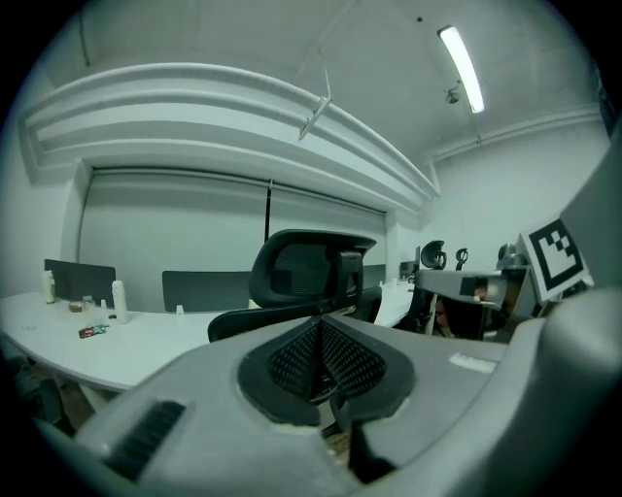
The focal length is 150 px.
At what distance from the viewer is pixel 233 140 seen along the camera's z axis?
88.5 cm

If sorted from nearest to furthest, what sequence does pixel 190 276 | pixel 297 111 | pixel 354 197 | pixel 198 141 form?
pixel 190 276 → pixel 198 141 → pixel 297 111 → pixel 354 197

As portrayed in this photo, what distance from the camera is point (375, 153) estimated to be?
1681 mm

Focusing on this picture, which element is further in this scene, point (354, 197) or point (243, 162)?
point (354, 197)

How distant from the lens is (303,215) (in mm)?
1405

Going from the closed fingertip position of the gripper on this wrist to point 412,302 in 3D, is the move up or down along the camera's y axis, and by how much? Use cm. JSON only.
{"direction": "down", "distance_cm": 26.9}

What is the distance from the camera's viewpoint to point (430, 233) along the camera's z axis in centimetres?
218.0

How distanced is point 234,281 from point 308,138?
1294mm

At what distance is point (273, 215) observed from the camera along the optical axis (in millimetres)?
1256

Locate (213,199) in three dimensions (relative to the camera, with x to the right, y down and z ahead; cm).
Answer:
(-78.9, -37.3, 99.9)

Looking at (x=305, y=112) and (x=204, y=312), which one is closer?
(x=204, y=312)

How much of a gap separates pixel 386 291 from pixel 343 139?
1393mm

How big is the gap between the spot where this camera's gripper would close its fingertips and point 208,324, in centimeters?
76.7

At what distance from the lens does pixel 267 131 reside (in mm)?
928

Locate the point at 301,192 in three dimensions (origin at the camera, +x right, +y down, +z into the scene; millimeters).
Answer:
(-113, -529, 1382)

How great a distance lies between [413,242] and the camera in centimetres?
217.3

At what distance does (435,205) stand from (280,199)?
2.607 meters

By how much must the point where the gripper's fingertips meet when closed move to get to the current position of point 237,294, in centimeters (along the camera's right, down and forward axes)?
(-46.0, 23.5, 68.7)

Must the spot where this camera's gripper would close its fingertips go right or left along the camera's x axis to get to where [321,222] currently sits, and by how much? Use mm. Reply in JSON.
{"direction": "right", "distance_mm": 74}

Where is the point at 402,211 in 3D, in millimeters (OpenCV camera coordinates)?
(1393, -554, 2048)

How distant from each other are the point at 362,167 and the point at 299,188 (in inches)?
30.23

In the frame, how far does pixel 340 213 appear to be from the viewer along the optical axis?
5.382 ft

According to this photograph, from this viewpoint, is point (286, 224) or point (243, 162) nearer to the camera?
point (243, 162)

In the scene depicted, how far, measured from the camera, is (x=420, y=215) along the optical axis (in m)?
2.341

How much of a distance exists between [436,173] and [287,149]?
8.889 ft

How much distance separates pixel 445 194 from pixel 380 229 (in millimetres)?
1466

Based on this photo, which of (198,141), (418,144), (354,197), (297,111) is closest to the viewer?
(198,141)
